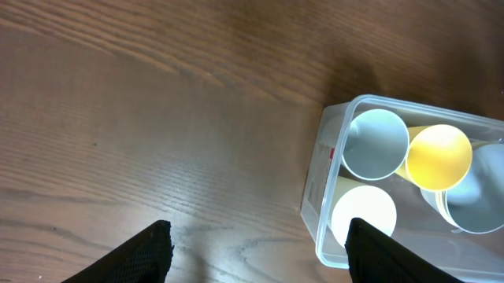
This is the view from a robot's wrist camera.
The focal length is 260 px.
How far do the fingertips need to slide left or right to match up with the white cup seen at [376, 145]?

About 15.1 centimeters to the right, I think.

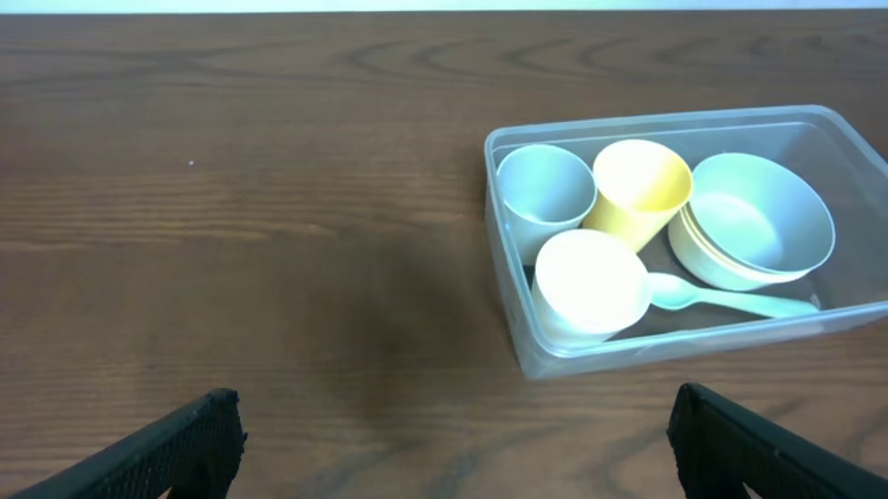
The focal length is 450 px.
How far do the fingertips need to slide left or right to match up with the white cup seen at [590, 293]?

About 9.3 centimeters to the right, I think.

